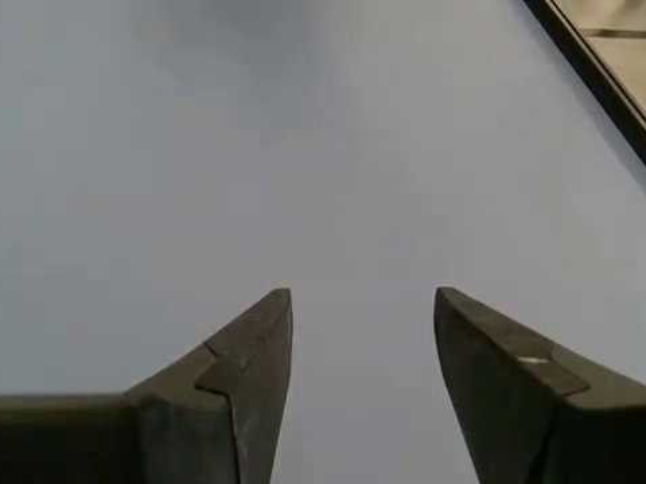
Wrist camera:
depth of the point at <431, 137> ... 340 mm
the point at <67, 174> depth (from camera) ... 245 mm
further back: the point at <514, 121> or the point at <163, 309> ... The point at <514, 121>
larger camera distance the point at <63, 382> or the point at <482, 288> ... The point at <482, 288>
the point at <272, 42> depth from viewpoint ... 347 mm
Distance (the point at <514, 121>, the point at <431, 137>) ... 95 mm
